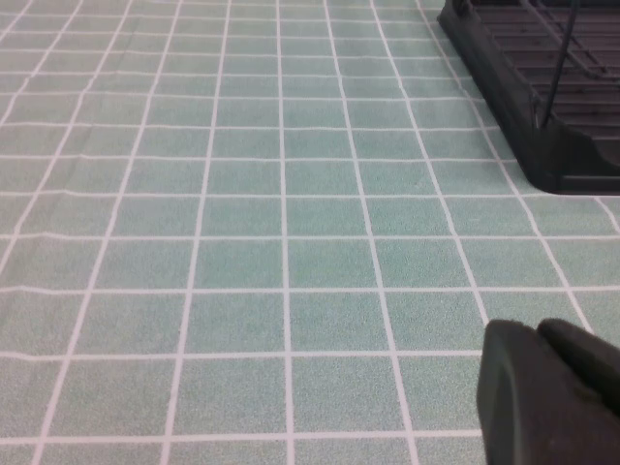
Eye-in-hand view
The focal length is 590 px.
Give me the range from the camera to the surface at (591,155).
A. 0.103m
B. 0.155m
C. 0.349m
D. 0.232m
C
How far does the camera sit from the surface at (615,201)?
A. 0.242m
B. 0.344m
B
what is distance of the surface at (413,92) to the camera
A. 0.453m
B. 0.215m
A
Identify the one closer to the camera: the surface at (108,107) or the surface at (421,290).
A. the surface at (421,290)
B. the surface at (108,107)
A
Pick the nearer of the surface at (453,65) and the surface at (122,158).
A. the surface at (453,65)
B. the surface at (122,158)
B
